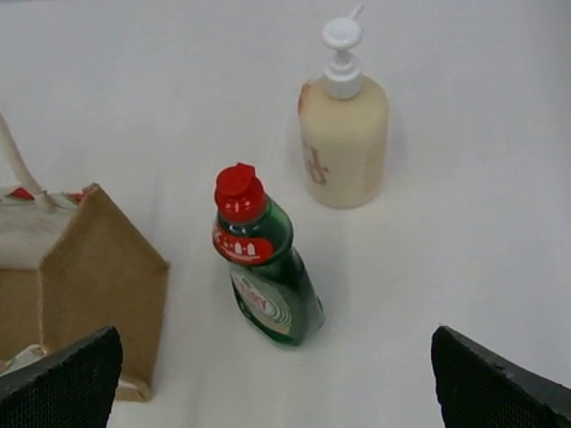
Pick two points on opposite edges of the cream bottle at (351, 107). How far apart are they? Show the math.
True size: about 7.4 cm
Endpoints: (298, 115), (387, 103)
Size in pixels = sqrt((387 - 298)^2 + (115 - 103)^2) = 90 px
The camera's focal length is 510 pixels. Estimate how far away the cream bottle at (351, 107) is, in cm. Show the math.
Distance from the camera = focal length * true size / size in pixels = 510 * 7.4 / 90 = 41.9 cm
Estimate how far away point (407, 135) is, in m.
0.546
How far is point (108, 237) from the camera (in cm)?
39.3
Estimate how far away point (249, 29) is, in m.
0.649
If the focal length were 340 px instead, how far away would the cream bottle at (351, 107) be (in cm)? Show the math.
Distance from the camera = focal length * true size / size in pixels = 340 * 7.4 / 90 = 28.0 cm
